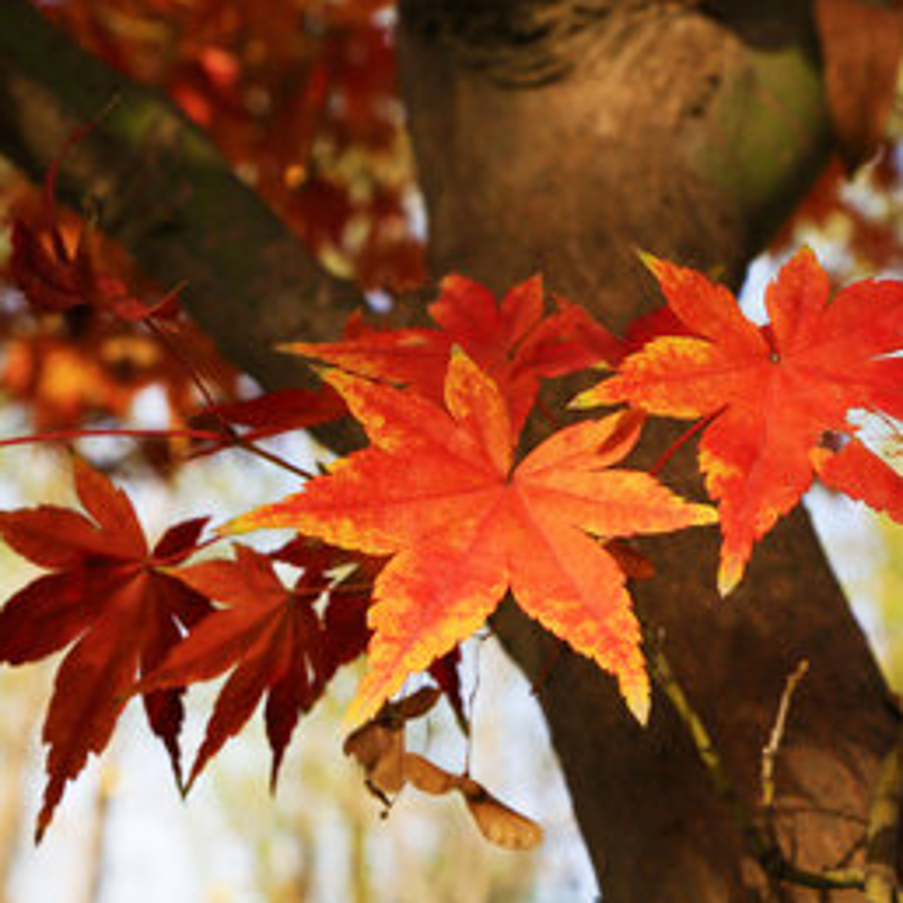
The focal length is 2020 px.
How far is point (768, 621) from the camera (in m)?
0.399
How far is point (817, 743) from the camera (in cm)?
38.4
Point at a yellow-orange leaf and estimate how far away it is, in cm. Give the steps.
Location: (484, 526)
Edge pixels: (239, 519), (712, 519)
Size in pixels = 712 - 239 = 473 px
Real size: about 7.3 cm
Distance = focal length * real size / size in pixels = 2020 * 7.3 / 473 = 31.2 cm
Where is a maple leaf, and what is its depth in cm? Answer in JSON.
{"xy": [810, 400], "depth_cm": 31.6}
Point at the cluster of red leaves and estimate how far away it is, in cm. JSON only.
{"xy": [383, 502], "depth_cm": 31.1}
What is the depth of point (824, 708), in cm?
39.0
